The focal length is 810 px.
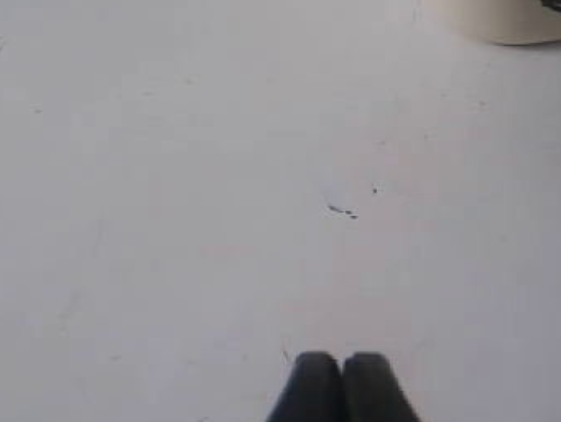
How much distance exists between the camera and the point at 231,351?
0.922ft

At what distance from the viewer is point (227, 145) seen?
0.361 metres

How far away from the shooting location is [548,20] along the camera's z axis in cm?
34.9

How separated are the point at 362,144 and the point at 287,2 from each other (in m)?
0.130

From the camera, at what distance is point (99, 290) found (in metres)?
0.314

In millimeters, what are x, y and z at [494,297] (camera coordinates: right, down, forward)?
(74, 30, 275)

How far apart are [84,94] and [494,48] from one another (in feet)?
0.663

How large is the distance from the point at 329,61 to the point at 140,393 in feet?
0.624

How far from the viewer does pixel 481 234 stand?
29.7cm

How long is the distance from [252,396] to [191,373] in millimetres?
25

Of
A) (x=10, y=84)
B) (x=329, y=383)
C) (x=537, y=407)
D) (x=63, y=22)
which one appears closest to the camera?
(x=329, y=383)

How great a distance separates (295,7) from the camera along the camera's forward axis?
0.433m

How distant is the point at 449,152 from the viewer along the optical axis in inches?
13.04

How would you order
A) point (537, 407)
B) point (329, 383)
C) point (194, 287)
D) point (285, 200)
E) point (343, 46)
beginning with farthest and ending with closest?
point (343, 46)
point (285, 200)
point (194, 287)
point (537, 407)
point (329, 383)

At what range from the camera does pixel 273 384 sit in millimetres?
268

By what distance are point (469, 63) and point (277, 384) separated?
184mm

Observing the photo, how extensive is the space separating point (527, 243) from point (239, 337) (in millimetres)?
109

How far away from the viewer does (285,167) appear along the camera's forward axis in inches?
13.55

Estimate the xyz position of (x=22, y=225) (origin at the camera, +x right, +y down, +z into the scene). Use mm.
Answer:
(-108, 6, 350)

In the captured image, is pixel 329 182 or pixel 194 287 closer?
pixel 194 287

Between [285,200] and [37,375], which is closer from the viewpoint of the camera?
[37,375]

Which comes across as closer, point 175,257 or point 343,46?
point 175,257

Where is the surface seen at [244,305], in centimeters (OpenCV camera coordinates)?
(-1.3, 3.4, 29.5)
